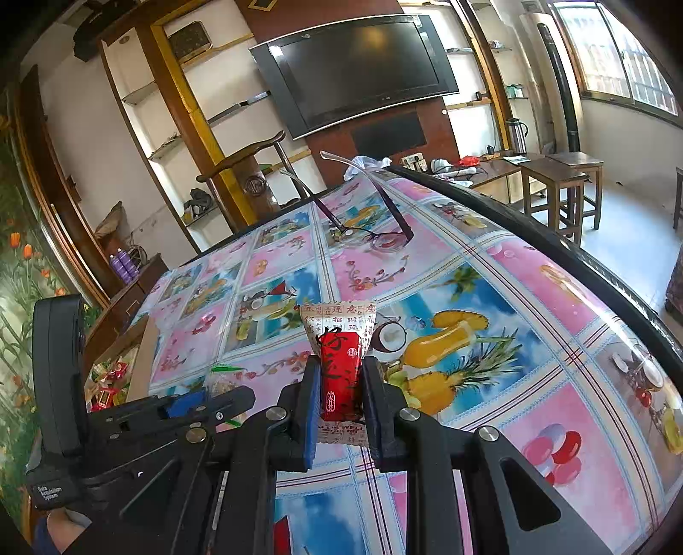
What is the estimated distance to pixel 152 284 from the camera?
1396 mm

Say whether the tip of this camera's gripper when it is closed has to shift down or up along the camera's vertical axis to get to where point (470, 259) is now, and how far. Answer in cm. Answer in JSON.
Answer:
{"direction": "up", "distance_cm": 7.0}

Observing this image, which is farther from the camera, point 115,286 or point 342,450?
point 115,286

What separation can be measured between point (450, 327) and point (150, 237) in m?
1.981

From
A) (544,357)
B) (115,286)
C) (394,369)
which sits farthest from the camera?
(115,286)

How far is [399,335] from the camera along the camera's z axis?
0.678ft

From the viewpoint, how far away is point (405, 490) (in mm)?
114

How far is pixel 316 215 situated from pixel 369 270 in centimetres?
28.8

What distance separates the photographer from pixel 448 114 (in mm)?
1466

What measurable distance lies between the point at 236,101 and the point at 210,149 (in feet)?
1.133

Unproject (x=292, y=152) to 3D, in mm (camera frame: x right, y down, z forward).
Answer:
(-284, -900, 1469)

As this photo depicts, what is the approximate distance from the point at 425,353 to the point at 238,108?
5.578 ft

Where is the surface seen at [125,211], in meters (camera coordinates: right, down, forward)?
(-1.509, -0.595, 1.344)

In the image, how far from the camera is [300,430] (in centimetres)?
7.4

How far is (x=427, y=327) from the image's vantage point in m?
0.200

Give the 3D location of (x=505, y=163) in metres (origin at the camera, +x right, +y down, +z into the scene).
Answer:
(1.241, -0.972, 1.462)

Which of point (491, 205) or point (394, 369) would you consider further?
point (491, 205)

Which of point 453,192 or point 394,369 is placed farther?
point 453,192

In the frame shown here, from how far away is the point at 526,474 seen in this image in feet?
0.146

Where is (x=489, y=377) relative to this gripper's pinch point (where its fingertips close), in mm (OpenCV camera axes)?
(98, 17, 15)

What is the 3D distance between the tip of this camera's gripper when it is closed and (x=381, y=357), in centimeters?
7.7

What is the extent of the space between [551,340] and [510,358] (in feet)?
0.111

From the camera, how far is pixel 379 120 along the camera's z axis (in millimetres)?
1416

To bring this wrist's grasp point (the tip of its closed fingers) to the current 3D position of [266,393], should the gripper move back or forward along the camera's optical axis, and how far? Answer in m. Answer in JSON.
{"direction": "forward", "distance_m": 0.083}

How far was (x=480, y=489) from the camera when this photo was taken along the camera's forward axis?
0.050 meters

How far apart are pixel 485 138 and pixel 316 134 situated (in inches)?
55.23

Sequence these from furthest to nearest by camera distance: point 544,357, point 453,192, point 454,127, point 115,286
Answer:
point 454,127, point 115,286, point 453,192, point 544,357
